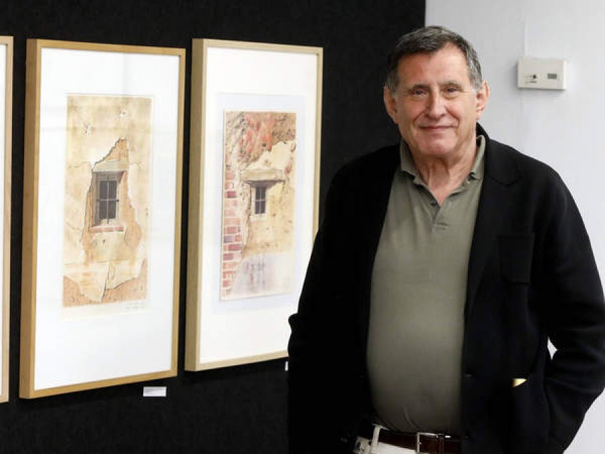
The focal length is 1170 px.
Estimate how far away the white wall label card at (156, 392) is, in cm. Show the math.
Endpoints: (142, 391), (166, 391)
Physical span ≈ 8.2 cm
Span in the image = 166 − 142 = 24 px
Distance = focal length × physical span / span in the image = 1170 × 8.2 / 24 = 399.8 cm
